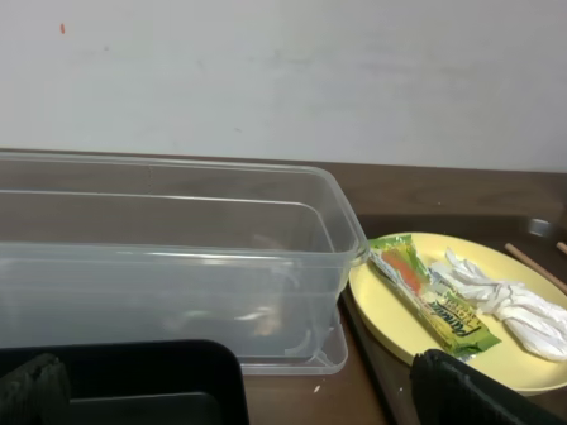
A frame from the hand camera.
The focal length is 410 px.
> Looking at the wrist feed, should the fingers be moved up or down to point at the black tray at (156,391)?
down
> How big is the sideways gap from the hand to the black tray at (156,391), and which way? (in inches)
left: 2.1 inches
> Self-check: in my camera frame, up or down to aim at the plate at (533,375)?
down
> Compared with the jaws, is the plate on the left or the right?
right
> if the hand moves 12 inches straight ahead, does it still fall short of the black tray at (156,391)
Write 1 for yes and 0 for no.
0
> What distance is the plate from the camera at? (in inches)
11.6 inches
